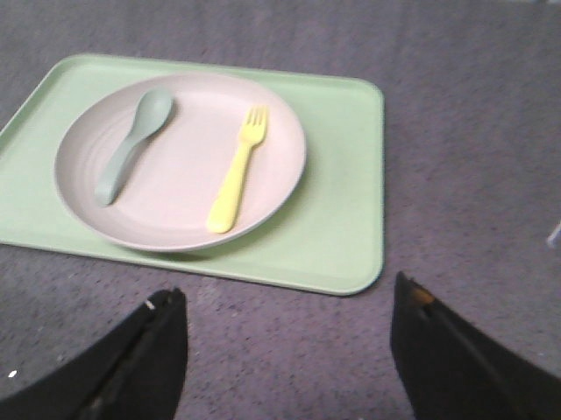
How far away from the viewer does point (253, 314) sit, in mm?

around 327 mm

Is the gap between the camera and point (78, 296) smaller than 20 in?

yes

